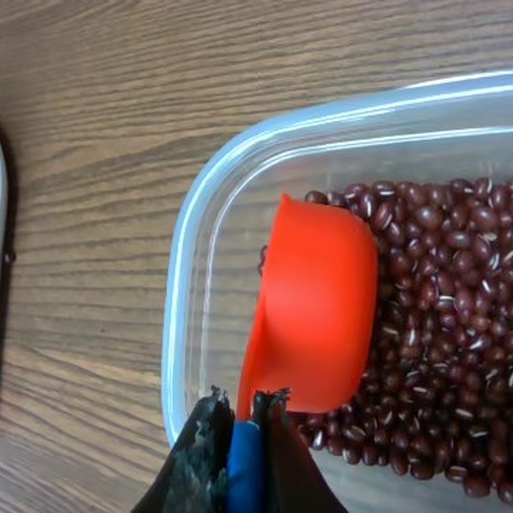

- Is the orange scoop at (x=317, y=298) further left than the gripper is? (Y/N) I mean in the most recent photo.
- N
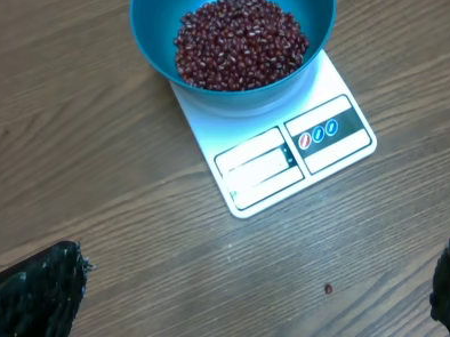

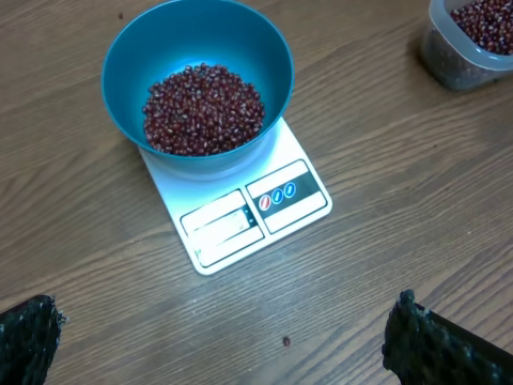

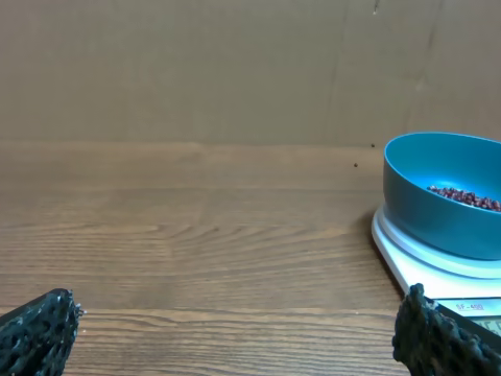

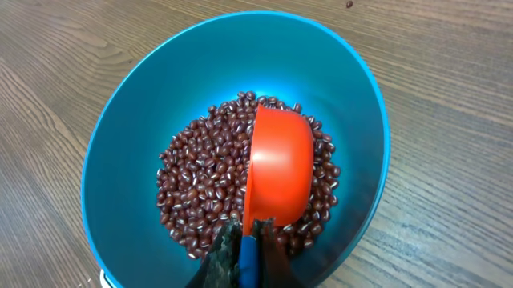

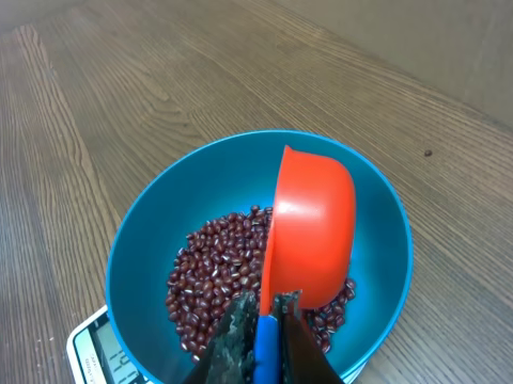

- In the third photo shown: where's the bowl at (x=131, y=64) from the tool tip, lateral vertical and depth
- 94 millimetres to the left / 36 millimetres up / 288 millimetres forward
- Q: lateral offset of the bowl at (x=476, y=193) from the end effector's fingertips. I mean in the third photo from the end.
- 270 millimetres to the right
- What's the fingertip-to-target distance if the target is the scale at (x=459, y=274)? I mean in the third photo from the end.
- 287 millimetres
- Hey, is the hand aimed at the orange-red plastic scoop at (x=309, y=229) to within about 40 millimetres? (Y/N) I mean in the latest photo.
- Y
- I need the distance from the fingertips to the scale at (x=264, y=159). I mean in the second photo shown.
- 249 millimetres
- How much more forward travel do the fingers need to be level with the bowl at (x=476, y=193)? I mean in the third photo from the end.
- 276 millimetres
